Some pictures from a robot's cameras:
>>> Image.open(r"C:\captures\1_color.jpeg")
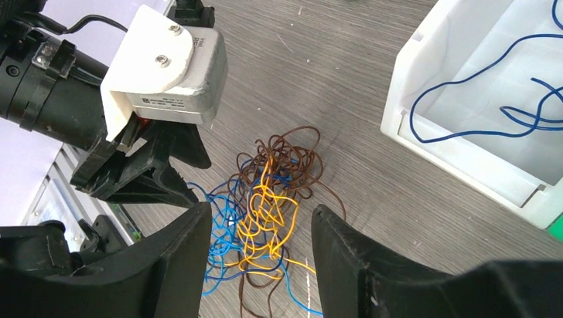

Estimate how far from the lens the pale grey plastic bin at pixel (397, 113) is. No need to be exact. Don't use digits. Twenty-four centimetres.
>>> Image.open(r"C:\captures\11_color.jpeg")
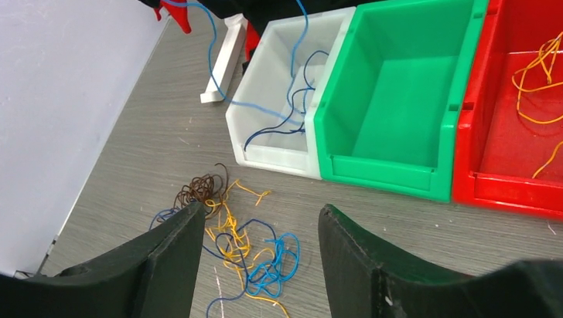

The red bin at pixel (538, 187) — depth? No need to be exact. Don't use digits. Twenty-three centimetres.
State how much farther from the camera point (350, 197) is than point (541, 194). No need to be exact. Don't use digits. Twelve centimetres.
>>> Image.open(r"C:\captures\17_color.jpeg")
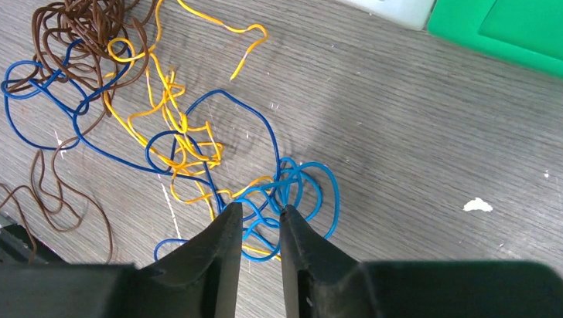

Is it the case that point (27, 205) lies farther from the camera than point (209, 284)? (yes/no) Yes.
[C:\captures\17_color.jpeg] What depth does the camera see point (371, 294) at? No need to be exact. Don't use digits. Three centimetres.
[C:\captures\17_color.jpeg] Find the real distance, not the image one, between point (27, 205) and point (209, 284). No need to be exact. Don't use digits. Thirty-one centimetres.
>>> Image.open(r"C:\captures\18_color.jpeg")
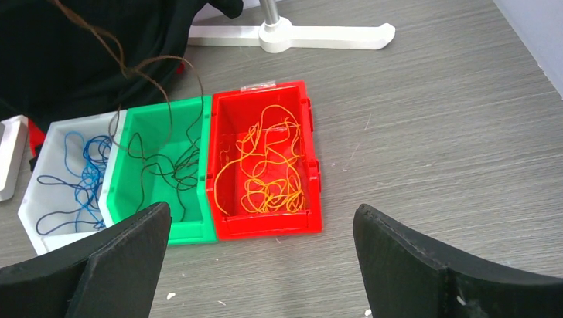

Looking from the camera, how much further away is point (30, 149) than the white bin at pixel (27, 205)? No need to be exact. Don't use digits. Fifteen centimetres.
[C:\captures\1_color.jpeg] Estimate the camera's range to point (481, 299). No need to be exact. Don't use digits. Four centimetres.
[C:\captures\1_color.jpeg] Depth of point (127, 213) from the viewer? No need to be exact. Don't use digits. Forty-five centimetres.
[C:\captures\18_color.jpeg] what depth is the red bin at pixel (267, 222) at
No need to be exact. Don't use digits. Thirty-seven centimetres.
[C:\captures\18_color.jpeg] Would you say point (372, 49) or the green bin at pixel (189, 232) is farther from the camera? Point (372, 49).
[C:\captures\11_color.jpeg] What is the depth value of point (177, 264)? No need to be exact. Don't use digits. Ten centimetres.
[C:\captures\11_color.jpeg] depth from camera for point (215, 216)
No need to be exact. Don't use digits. Forty-three centimetres.
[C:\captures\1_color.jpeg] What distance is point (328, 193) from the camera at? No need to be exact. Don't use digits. Thirty-one centimetres.
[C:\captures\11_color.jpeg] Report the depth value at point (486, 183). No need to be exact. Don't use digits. Twenty-five centimetres.
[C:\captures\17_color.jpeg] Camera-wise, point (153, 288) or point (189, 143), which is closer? Point (153, 288).
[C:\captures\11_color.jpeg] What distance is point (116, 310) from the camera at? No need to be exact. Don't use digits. Six centimetres.
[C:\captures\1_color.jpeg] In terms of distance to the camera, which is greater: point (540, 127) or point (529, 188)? Point (540, 127).
